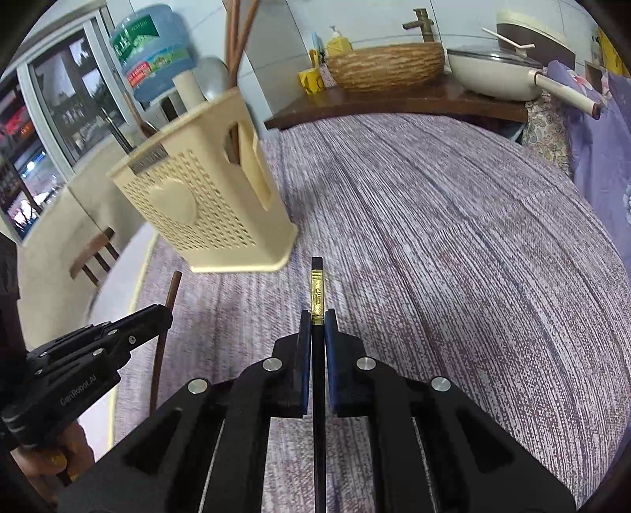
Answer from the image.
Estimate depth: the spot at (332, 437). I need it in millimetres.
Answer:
About 117 mm
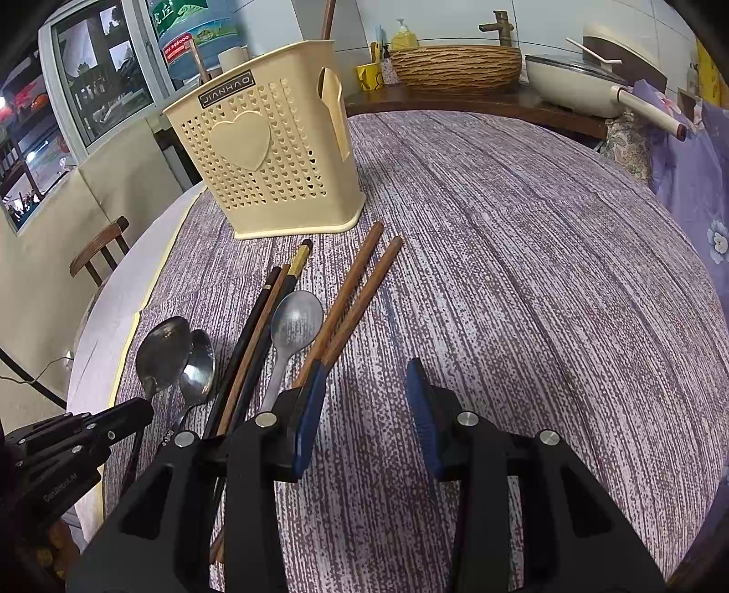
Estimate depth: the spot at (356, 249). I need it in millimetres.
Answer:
About 211 mm
